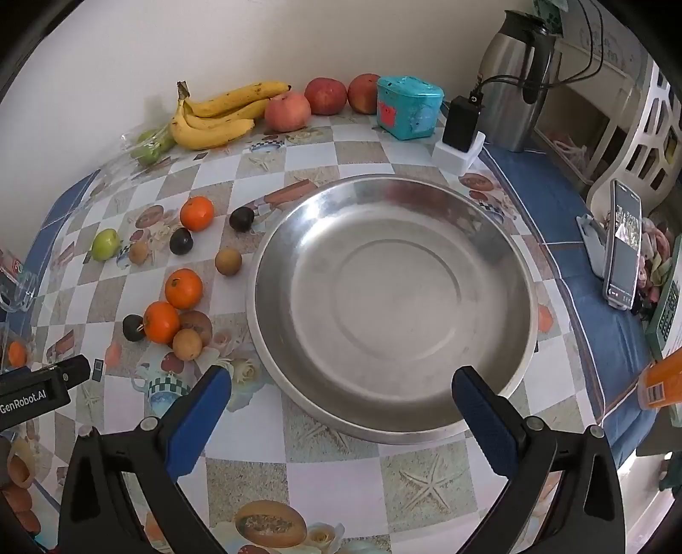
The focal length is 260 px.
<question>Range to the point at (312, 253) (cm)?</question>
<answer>23.7 centimeters</answer>
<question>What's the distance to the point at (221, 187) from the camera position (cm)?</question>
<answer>29.2 centimeters</answer>
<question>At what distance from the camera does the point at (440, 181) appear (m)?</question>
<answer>0.287 meters</answer>
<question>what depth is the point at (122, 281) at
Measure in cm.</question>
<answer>23.6 centimeters</answer>
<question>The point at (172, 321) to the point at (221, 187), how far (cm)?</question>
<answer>19.1 centimeters</answer>
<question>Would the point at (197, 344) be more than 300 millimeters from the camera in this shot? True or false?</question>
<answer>False</answer>
